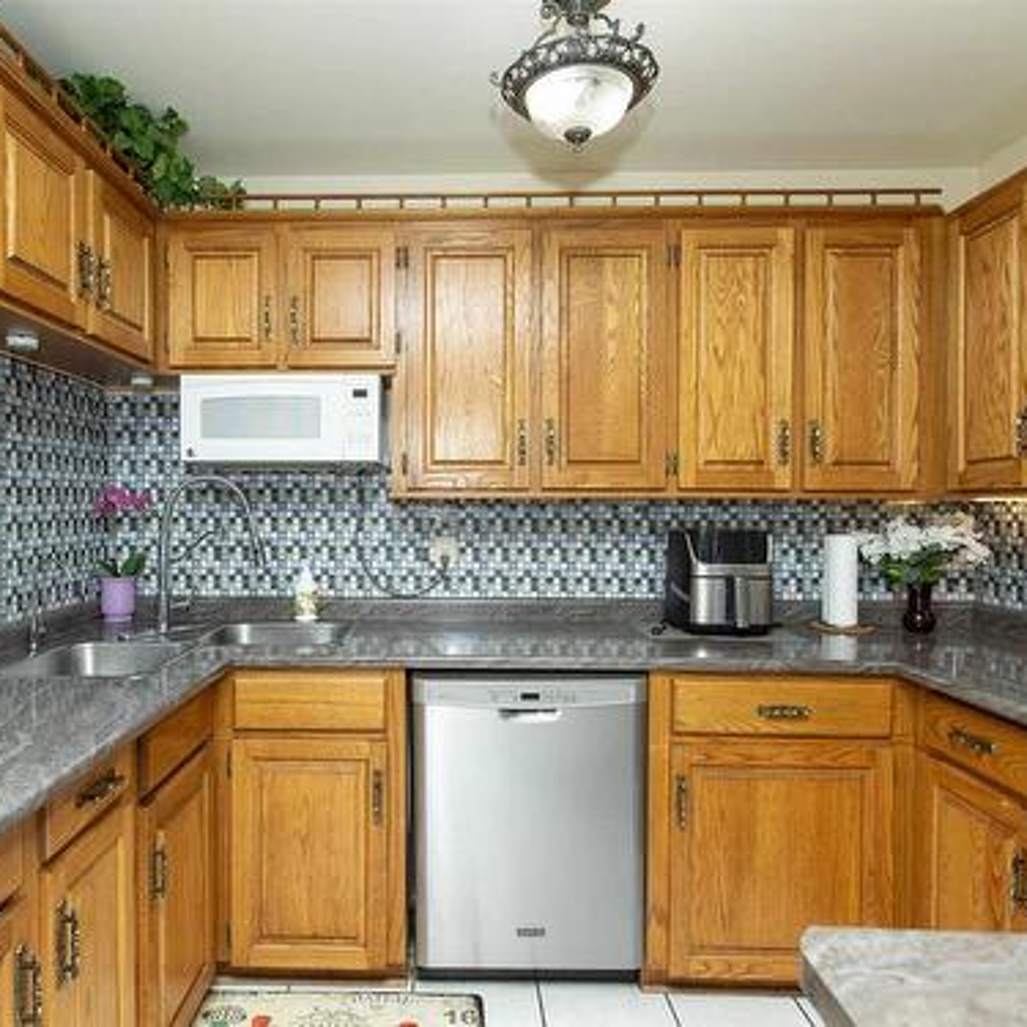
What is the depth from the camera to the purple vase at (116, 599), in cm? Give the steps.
Edge pixels: (118, 577), (118, 623)
True size parallel to the image plane ≈ 15.4 cm
Apparent size = 623 − 577 = 46 px
Focal length ≈ 800 px
Depth = focal length × true size ÷ apparent size = 800 × 15.4 ÷ 46 = 267.8 cm
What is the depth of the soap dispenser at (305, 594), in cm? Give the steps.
Edge pixels: (306, 564), (306, 622)
True size parallel to the image plane ≈ 18.9 cm
Apparent size = 622 − 564 = 58 px
Depth = focal length × true size ÷ apparent size = 800 × 18.9 ÷ 58 = 260.7 cm
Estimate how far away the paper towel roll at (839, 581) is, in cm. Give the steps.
Edge pixels: (841, 534), (839, 629)
True size parallel to the image plane ≈ 29.5 cm
Apparent size = √((841 − 839)² + (629 − 534)²) = 95 px
Depth = focal length × true size ÷ apparent size = 800 × 29.5 ÷ 95 = 248.4 cm
